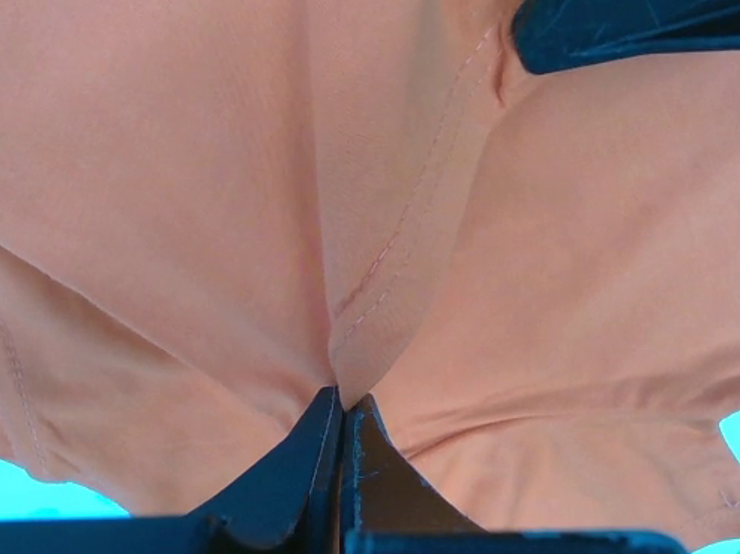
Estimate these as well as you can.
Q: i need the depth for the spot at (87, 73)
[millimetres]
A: Roughly 147 mm from the viewpoint.
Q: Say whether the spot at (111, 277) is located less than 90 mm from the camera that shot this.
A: No.
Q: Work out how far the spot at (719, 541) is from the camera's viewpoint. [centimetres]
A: 24.9 cm or so.
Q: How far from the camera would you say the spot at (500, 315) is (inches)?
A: Looks like 7.5 in.
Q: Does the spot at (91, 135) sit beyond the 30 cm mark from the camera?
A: No.
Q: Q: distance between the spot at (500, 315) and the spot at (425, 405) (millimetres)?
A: About 44 mm, straight-line.
